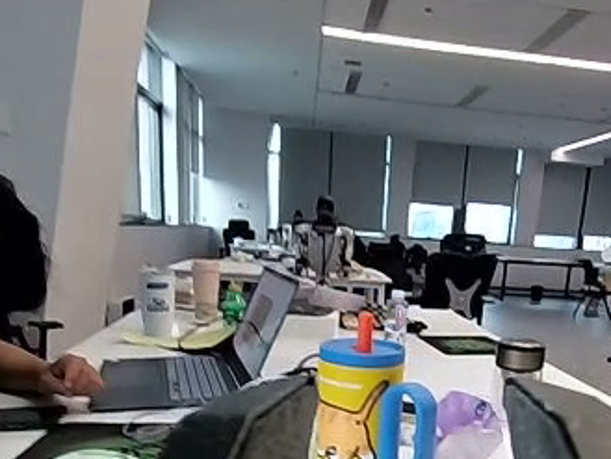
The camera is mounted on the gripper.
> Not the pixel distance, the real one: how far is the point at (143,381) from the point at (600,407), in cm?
109.7 centimetres
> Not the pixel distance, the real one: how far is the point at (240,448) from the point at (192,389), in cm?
102.0 centimetres
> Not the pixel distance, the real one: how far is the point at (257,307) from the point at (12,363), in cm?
44.8 centimetres
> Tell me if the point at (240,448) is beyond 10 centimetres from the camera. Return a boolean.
False
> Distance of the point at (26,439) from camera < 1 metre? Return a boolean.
True
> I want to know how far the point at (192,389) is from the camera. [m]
1.032 metres
